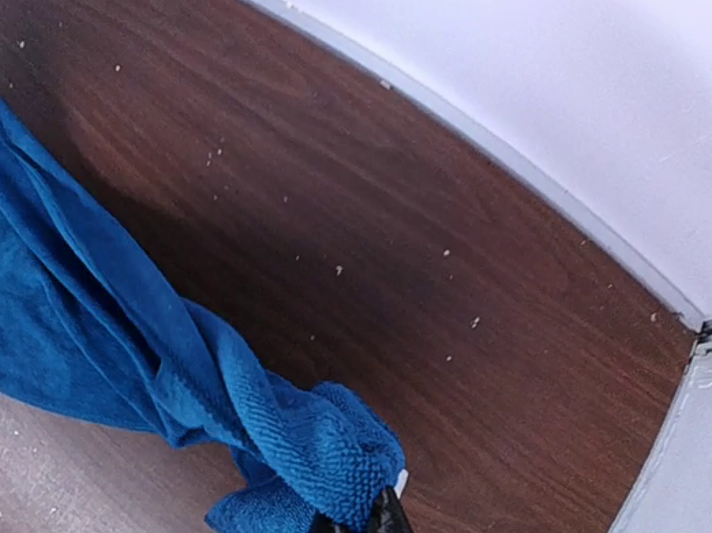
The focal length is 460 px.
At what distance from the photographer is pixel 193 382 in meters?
0.251

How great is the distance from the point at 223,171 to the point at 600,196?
0.332m

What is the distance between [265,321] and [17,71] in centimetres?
36.5

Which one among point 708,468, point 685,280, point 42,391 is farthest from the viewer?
point 685,280

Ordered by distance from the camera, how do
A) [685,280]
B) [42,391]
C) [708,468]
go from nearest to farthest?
[42,391] → [708,468] → [685,280]

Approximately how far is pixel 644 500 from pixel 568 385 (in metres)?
0.149

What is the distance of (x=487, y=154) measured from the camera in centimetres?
40.2

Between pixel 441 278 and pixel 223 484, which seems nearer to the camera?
pixel 223 484

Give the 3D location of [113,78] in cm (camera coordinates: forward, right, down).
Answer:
(36.3, -22.4, -17.3)

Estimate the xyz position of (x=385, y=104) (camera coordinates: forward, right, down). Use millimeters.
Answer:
(389, 26, -142)

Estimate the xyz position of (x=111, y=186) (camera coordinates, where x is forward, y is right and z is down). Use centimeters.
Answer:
(33.8, -20.0, -6.5)

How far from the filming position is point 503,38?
0.314m

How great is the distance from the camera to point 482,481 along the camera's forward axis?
320 millimetres

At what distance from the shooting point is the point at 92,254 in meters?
0.281

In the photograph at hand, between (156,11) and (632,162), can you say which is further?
(156,11)

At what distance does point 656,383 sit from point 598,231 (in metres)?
0.156

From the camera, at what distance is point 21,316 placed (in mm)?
287

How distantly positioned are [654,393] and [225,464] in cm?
37.3

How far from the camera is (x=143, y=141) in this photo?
35.2cm

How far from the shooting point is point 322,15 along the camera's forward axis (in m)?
0.410

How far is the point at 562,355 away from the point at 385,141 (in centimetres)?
23.3

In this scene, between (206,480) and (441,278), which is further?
(441,278)

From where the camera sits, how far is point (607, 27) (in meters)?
0.251
